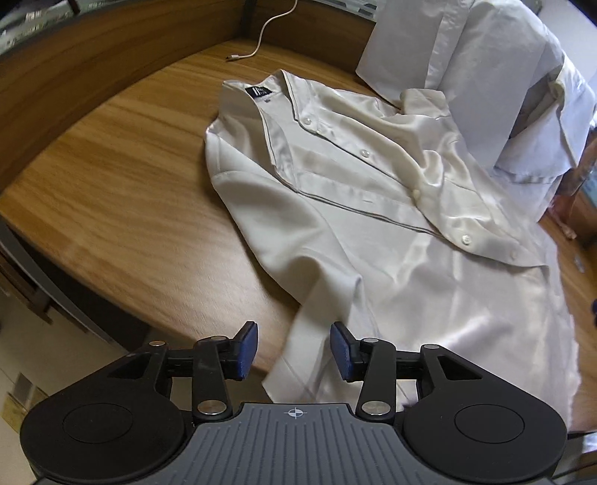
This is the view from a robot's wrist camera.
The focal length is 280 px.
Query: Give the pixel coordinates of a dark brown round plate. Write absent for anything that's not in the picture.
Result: absent
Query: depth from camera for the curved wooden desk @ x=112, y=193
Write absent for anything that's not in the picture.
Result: 198 millimetres.
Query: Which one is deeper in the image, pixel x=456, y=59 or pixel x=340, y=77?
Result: Pixel x=340, y=77.
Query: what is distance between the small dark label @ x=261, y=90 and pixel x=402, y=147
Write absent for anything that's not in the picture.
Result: 210 millimetres.
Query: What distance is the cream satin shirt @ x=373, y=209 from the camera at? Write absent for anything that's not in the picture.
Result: 267 millimetres.
